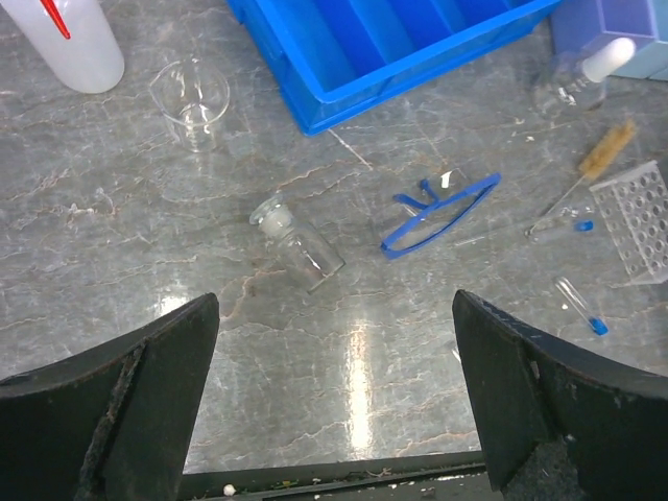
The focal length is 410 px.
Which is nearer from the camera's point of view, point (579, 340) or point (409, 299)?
point (409, 299)

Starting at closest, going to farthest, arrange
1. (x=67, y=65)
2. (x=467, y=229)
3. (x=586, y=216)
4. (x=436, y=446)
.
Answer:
(x=67, y=65)
(x=436, y=446)
(x=467, y=229)
(x=586, y=216)

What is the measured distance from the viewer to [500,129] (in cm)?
48.0

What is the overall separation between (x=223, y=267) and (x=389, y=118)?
236mm

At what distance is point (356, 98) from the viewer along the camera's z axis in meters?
0.392

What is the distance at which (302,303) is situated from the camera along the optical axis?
15.53 inches

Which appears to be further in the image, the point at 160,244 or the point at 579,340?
the point at 579,340

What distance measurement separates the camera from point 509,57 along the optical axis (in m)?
0.498

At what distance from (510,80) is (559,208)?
0.543 feet

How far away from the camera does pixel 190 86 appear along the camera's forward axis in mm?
393

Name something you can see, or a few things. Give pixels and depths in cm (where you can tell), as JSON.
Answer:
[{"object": "tipped jar", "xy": [296, 244], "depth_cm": 37.8}, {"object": "squeeze bottle", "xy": [74, 42]}, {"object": "beaker", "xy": [192, 101]}]

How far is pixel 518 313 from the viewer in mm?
454

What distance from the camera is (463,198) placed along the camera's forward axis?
1.493 feet

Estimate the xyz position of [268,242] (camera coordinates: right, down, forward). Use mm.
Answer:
(-68, -9, 394)

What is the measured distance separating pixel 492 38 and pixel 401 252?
265mm

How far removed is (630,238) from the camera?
49.7 cm

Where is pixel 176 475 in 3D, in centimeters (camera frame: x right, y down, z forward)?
(-4.5, 6.2, 11.2)
